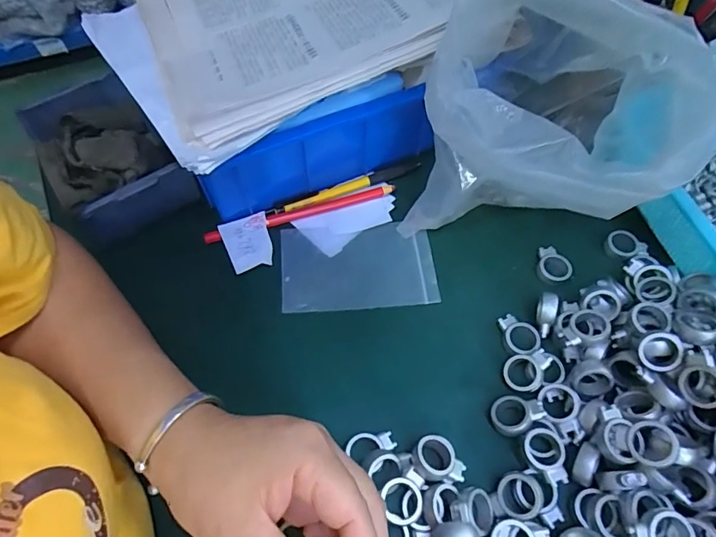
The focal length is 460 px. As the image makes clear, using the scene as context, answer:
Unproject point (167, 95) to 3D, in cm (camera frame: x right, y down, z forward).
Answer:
(-15.3, -13.9, 37.0)

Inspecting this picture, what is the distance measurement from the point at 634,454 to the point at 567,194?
0.16m

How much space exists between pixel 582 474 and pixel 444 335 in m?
0.13

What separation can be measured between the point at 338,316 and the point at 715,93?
0.882 ft

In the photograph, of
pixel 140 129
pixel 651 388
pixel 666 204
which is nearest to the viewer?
pixel 651 388

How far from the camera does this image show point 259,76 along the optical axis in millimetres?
348

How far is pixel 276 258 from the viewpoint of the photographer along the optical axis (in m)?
0.38

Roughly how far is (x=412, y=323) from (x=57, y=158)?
313 mm

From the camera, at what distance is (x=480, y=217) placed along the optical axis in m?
0.41

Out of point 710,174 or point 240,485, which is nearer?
point 240,485

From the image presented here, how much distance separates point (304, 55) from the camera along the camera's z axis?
1.139 feet

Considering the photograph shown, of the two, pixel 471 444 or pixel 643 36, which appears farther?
pixel 471 444

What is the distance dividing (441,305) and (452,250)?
0.178 ft

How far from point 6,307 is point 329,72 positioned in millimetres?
242

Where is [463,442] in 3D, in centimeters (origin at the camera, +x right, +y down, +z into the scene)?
(7.1, 11.8, 31.3)

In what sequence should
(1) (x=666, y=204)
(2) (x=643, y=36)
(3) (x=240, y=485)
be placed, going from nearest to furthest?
1. (3) (x=240, y=485)
2. (2) (x=643, y=36)
3. (1) (x=666, y=204)

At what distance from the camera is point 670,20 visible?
0.845 feet

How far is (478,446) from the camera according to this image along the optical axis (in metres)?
0.31

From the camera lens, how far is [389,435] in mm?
309

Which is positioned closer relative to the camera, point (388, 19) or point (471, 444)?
point (471, 444)

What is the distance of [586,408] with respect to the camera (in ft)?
1.00

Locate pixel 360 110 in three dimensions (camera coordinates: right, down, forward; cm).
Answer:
(0.2, -12.1, 35.4)

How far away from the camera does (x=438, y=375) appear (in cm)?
35.2
